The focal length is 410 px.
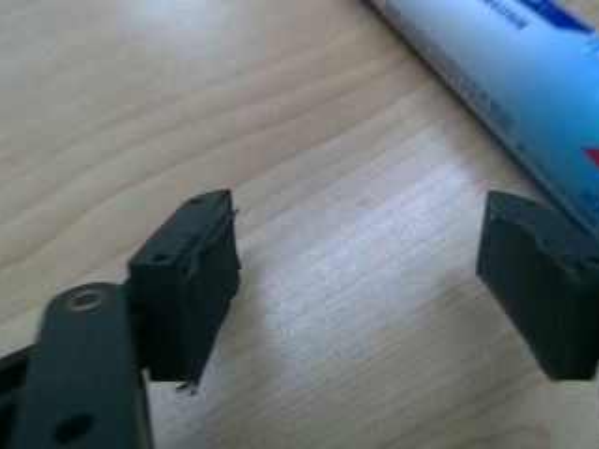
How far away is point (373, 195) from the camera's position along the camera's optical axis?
0.415 feet

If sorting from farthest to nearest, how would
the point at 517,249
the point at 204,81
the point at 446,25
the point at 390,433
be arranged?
1. the point at 204,81
2. the point at 446,25
3. the point at 390,433
4. the point at 517,249

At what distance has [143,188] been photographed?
0.132 meters

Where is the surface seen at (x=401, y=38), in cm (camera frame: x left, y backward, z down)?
(-3.9, -15.3, -7.2)

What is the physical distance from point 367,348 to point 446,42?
99mm

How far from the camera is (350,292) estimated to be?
0.115 meters

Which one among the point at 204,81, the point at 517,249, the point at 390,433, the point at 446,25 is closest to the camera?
the point at 517,249

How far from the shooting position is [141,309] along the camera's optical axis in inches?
2.87

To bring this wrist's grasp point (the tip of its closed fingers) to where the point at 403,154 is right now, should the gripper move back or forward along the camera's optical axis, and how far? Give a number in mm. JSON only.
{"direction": "forward", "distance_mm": 22}

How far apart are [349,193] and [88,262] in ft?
0.261

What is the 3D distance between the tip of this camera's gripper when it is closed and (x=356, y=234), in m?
0.012

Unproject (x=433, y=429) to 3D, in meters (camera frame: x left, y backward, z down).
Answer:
(-0.034, -0.100, 0.052)

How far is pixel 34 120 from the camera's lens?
145mm

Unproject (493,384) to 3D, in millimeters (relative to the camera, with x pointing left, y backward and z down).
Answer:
(-51, -103, 42)

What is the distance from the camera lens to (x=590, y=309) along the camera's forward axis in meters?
0.064

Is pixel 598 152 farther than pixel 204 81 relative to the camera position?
No

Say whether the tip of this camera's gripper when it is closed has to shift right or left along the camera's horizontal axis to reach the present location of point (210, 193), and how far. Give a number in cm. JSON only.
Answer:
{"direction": "left", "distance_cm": 4.0}

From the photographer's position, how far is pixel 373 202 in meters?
0.126

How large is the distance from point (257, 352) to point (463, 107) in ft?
0.348

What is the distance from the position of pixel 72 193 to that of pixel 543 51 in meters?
0.146

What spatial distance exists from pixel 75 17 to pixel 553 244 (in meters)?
0.185

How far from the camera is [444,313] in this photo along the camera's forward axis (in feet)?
0.365

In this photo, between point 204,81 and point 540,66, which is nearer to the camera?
point 540,66

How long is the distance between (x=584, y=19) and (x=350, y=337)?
15.6 centimetres

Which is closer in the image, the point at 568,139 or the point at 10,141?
the point at 568,139

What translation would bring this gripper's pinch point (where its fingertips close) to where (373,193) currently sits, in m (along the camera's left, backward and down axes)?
(-0.004, -0.017, -0.012)

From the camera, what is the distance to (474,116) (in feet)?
0.449
